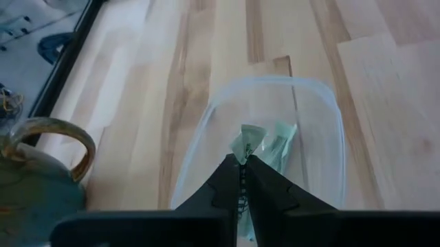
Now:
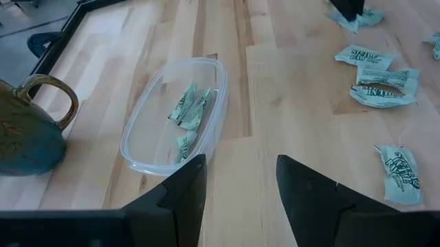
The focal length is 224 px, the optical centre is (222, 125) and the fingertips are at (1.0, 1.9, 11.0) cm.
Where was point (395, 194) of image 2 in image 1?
out of view
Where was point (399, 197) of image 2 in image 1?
out of view
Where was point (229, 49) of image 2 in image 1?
[309, 47]
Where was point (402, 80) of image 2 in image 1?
out of view
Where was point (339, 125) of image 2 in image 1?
out of view
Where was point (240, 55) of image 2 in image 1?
[329, 57]
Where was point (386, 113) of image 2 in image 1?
out of view
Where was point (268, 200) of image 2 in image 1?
out of view
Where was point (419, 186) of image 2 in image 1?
out of view
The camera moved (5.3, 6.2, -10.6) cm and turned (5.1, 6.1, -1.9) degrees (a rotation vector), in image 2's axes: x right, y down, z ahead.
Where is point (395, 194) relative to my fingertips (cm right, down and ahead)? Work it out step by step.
Same point in image 1: out of view, so can't triangulate
Estimated depth: about 17.4 cm
Right of the camera: about 13.7 cm
Down from the camera: about 5.4 cm
From the fingertips = (right, down, depth) - fingertips = (13.7, 5.4, 17.4) - (1.0, 1.9, 11.0) = (12.7, 3.5, 6.4) cm
Is that point where the fingertips would close? no
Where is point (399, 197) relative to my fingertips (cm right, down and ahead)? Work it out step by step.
Same point in image 1: out of view, so can't triangulate
Estimated depth: about 17.3 cm
Right of the camera: about 14.0 cm
Down from the camera: about 5.6 cm
From the fingertips = (right, down, depth) - fingertips = (14.0, 5.6, 17.3) - (1.0, 1.9, 11.0) = (13.0, 3.7, 6.3) cm
Is that point where the fingertips would close? no
